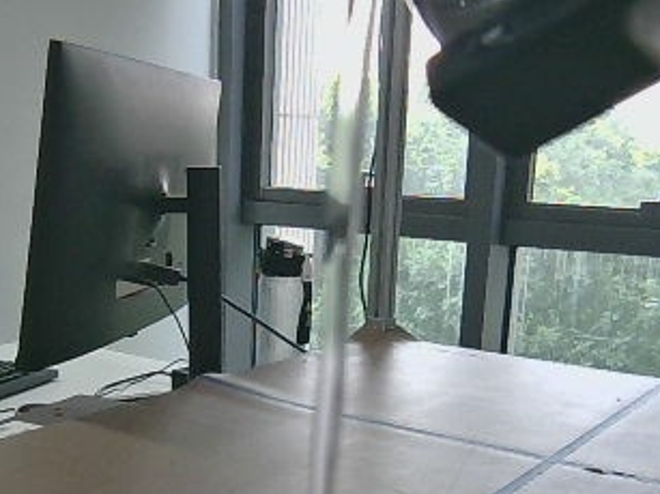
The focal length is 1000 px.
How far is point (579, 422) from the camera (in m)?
1.006
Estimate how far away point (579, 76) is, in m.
0.128
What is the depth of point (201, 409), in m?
1.004
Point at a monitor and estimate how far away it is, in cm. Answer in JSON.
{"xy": [125, 211], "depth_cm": 111.7}
